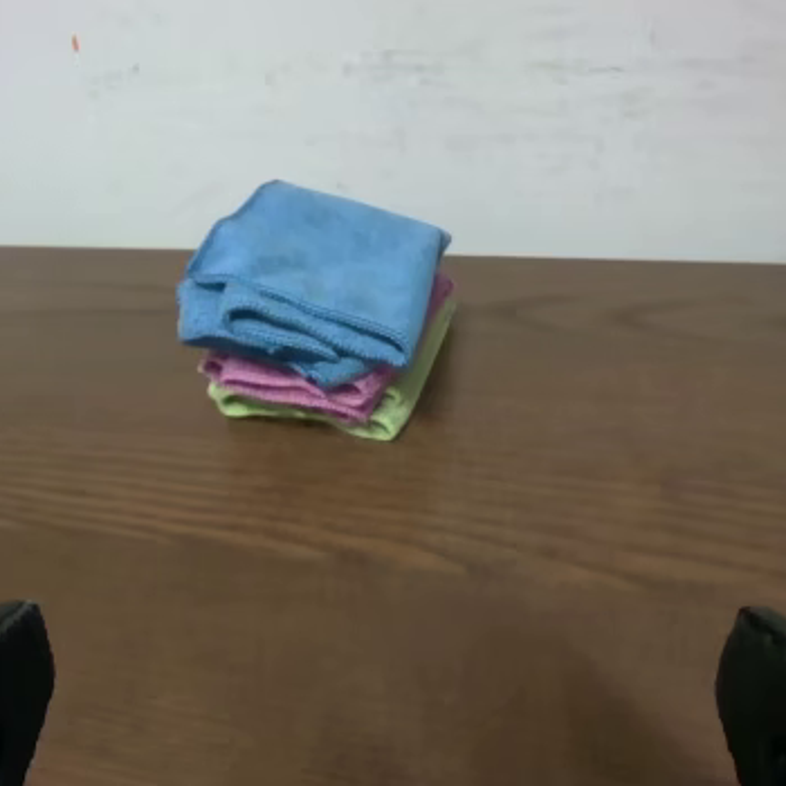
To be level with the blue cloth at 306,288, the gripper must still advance 28.9 cm.
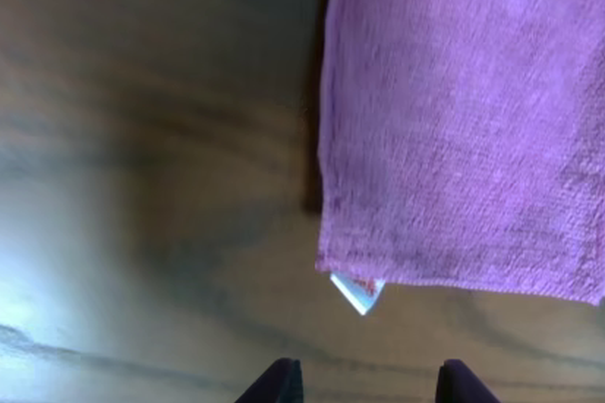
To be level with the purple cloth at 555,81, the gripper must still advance 13.8 cm.
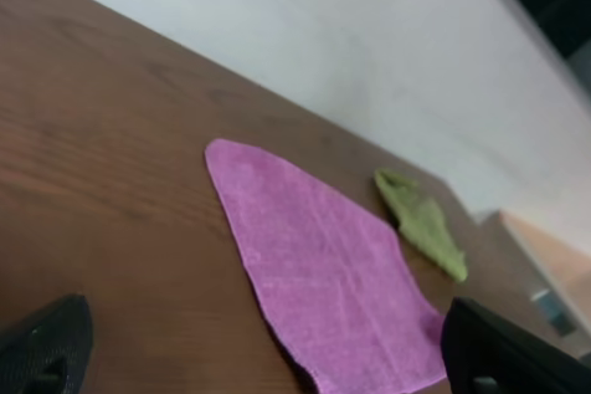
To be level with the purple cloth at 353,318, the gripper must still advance 23.3 cm.
